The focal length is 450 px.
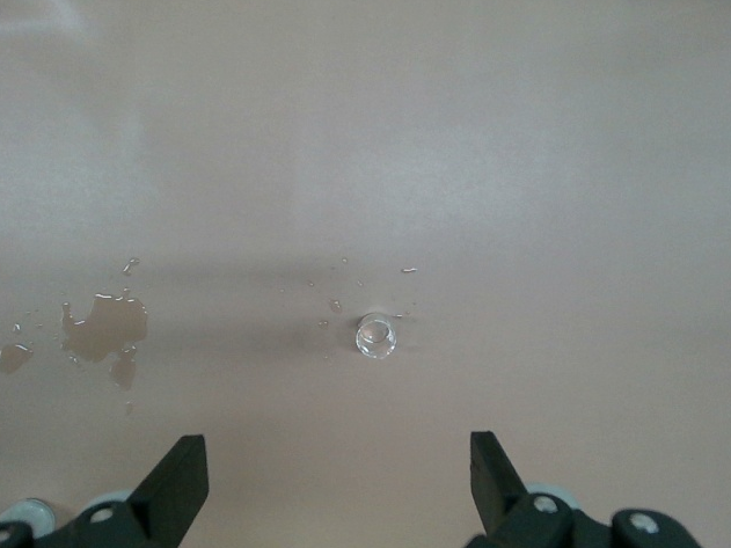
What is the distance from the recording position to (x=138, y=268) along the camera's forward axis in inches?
24.53

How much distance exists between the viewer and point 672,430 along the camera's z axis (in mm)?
657

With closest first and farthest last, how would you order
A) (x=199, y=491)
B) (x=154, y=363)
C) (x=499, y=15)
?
(x=199, y=491) → (x=499, y=15) → (x=154, y=363)

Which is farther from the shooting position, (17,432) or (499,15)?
(17,432)

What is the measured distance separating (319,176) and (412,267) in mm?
179

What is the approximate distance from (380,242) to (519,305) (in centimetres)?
21.7

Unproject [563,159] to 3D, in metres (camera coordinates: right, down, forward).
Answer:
(0.272, -0.157, 0.610)

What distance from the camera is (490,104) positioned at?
0.60 metres

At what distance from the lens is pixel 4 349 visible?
2.083ft

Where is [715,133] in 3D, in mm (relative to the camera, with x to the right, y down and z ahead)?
(481, -193, 607)

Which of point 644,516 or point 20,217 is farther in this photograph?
point 20,217

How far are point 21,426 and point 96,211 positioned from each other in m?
0.34

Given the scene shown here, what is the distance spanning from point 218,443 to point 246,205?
1.140 feet

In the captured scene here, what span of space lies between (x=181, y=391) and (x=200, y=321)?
0.352ft

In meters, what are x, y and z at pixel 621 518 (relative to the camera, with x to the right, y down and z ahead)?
(0.056, 0.053, 0.096)

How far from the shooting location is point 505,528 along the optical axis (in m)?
0.10

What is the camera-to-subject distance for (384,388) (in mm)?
646

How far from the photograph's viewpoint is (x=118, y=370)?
64.0 cm

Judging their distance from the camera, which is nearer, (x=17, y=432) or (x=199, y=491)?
(x=199, y=491)

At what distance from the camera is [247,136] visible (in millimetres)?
604

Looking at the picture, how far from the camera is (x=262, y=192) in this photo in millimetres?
613

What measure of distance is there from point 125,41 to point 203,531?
0.70m

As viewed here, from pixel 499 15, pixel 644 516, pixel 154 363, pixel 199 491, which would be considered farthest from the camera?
pixel 154 363
